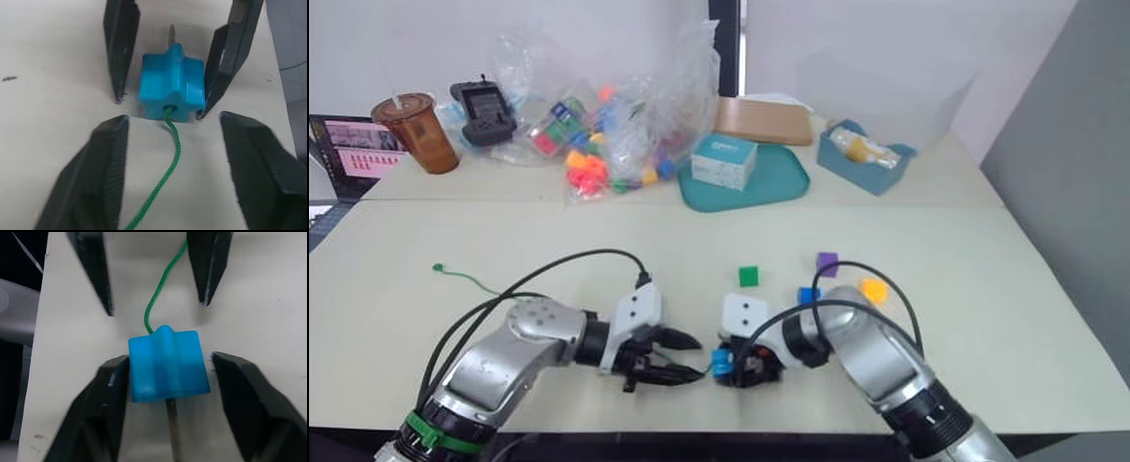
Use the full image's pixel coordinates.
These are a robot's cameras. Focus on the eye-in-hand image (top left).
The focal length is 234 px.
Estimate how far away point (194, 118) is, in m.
0.129
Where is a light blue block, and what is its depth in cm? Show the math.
Pixel: (172, 89)
Edge pixels: (140, 79), (204, 84)
Apparent span = √((204 - 140)² + (84 - 79)²) = 64 px
Physical span ≈ 3.2 cm
Depth = focal length · physical span / apparent span = 234 · 3.2 / 64 = 11.7 cm
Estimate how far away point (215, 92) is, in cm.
11.4
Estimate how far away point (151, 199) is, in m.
0.097
